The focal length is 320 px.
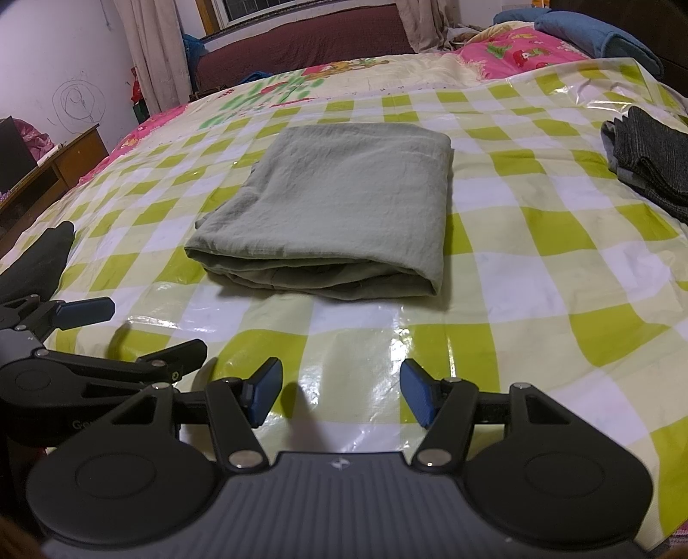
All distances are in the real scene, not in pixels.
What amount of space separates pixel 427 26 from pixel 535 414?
226.3cm

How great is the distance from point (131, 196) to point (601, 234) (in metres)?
0.637

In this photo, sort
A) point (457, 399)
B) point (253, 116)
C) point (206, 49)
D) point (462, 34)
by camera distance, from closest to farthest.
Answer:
point (457, 399), point (253, 116), point (462, 34), point (206, 49)

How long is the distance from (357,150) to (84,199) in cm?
65.7

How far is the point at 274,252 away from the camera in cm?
20.0

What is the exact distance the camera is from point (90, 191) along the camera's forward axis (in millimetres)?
560

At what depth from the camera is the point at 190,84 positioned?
1861 mm

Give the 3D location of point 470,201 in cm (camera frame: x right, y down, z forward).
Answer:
(11.3, -7.6, 25.5)

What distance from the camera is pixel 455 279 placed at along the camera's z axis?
0.659 ft

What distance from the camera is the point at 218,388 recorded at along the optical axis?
0.284ft

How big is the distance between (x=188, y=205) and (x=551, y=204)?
40.6 cm

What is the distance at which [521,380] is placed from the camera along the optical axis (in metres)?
0.148

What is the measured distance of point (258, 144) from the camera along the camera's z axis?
0.466 metres

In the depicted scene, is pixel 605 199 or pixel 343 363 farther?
pixel 605 199

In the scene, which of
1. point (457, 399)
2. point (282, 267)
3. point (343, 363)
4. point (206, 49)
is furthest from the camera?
point (206, 49)

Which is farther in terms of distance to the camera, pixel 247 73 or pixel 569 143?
pixel 247 73

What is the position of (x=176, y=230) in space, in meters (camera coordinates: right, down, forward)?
(-0.186, -0.067, 0.326)

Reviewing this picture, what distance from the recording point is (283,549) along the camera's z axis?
0.034 metres

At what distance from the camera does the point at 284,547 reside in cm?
3.4

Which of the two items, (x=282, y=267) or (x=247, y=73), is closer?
(x=282, y=267)

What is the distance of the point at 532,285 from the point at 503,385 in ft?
0.252

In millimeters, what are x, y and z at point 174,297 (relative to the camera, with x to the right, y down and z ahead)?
(-142, 7, 249)

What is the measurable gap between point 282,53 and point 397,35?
0.777 metres
